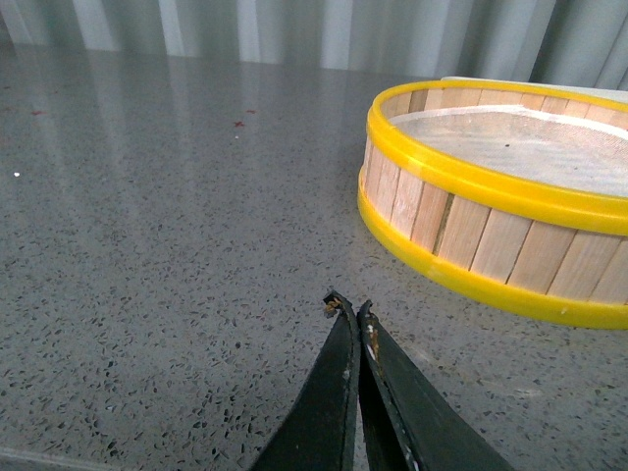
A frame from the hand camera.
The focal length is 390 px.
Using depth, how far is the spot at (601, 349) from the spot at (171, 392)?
Straight line: 185 mm.
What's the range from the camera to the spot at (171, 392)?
Depth: 146 mm.
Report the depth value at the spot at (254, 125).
That's 415 mm.
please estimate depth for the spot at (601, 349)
It's about 174 mm away.
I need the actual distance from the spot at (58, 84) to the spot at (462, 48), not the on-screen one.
Around 629 mm.
